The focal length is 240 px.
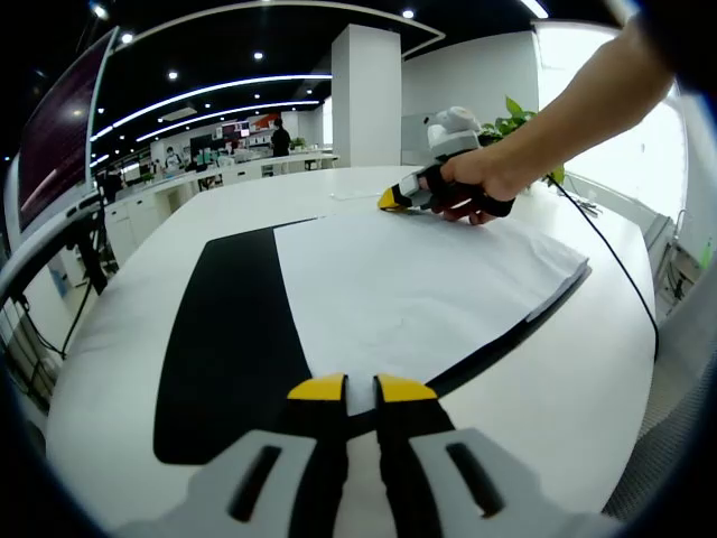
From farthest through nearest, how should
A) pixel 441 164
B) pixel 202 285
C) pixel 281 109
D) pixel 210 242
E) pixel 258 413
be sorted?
pixel 281 109, pixel 210 242, pixel 441 164, pixel 202 285, pixel 258 413

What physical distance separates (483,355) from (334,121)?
330.3cm

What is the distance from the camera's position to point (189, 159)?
3933mm

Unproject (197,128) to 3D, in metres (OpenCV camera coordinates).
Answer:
(-4.701, -4.045, 4.639)

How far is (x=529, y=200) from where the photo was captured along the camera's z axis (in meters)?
0.59

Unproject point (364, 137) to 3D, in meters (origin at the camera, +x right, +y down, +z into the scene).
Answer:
(0.039, -1.600, 2.550)

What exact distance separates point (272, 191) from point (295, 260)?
1.533ft

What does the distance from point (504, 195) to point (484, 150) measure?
58mm

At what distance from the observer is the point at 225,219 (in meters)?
0.41

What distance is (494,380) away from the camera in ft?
0.38

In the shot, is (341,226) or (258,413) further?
(341,226)

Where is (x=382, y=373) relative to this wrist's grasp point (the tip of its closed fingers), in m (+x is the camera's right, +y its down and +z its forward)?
(0.008, 0.000, 0.007)

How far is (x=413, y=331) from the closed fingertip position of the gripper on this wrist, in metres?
0.05

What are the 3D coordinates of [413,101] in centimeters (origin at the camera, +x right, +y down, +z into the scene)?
(84.6, -270.2, 303.6)

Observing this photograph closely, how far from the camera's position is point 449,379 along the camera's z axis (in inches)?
4.73

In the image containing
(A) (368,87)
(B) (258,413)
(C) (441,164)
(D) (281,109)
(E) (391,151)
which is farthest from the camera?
(D) (281,109)

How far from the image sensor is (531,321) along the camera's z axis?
154mm

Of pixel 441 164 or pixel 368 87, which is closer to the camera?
pixel 441 164

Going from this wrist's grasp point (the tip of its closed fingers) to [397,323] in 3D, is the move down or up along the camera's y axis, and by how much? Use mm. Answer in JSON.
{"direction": "up", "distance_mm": 21}

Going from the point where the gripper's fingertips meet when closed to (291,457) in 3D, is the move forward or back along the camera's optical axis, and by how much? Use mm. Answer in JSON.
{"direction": "back", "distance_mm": 69}

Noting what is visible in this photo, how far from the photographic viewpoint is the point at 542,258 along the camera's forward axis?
0.22m

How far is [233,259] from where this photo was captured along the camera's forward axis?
0.25 meters

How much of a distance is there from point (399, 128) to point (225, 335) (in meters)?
3.22

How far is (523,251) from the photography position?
236 millimetres

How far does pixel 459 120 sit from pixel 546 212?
0.43 metres

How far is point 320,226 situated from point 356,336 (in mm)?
208
